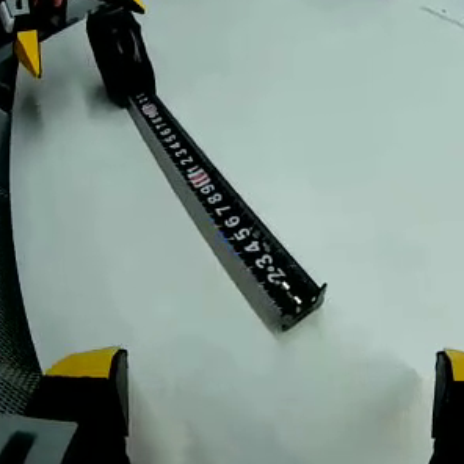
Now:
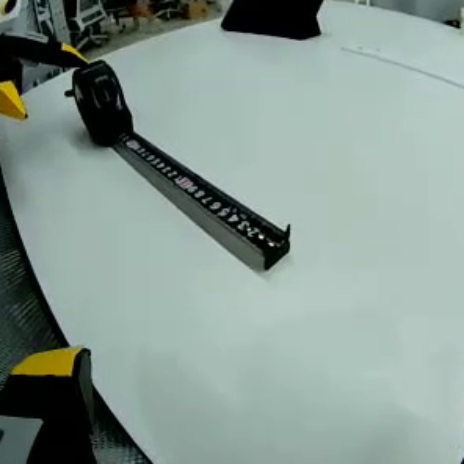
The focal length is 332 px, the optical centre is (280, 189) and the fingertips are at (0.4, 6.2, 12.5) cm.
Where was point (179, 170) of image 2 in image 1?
[196, 156]
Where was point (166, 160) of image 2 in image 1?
[183, 139]
